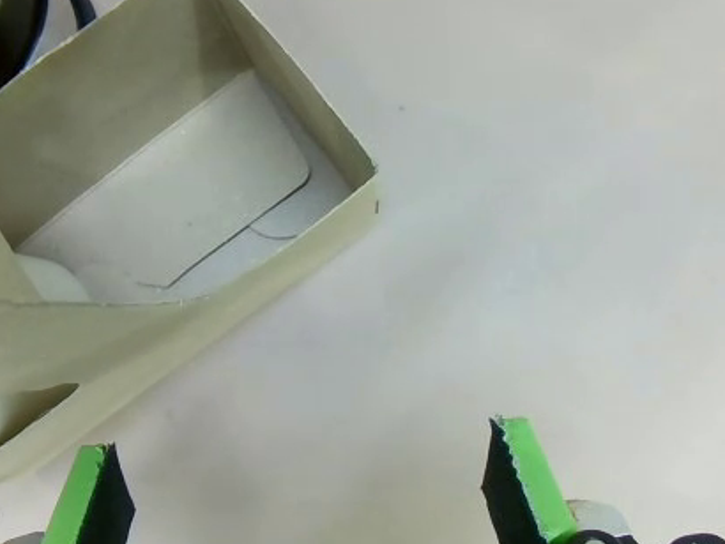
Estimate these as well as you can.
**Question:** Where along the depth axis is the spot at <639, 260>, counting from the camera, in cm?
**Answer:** 23.7 cm

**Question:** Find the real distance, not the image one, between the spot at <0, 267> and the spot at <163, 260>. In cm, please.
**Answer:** 9.4 cm

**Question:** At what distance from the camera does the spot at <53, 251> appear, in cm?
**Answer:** 24.7 cm

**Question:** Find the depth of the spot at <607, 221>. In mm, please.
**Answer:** 239 mm

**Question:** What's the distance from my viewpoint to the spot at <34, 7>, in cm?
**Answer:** 20.9 cm

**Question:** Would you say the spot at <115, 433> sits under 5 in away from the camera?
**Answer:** no

